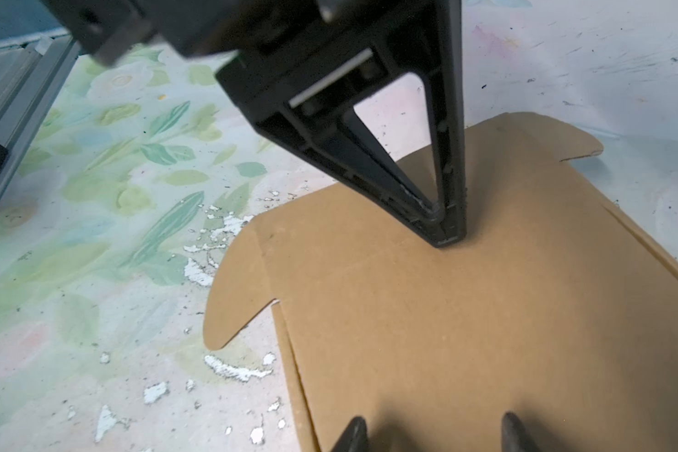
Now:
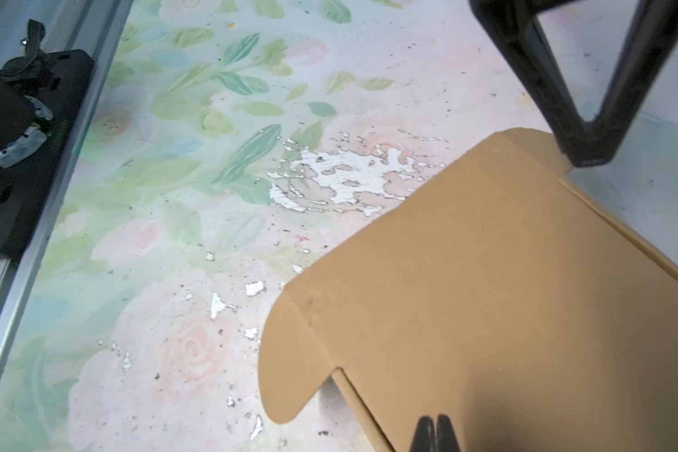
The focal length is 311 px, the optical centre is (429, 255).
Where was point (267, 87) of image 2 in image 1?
[193, 154]
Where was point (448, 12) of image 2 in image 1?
hidden
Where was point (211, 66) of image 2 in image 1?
[134, 139]
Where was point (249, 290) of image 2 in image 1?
[148, 395]
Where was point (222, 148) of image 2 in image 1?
[136, 225]
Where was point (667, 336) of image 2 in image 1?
[657, 409]
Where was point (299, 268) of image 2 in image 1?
[211, 358]
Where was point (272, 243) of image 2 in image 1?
[182, 331]
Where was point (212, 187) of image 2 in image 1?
[119, 272]
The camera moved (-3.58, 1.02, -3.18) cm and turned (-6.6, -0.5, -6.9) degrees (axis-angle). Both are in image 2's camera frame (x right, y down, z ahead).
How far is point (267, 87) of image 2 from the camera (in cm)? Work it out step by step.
Match in image 1: (193, 154)
Lens distortion: small, but non-square pixels can throw off triangulation
Depth ≈ 27.9 cm
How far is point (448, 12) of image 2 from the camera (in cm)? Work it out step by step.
Match in image 1: hidden, so can't triangulate
Depth ≈ 32.2 cm
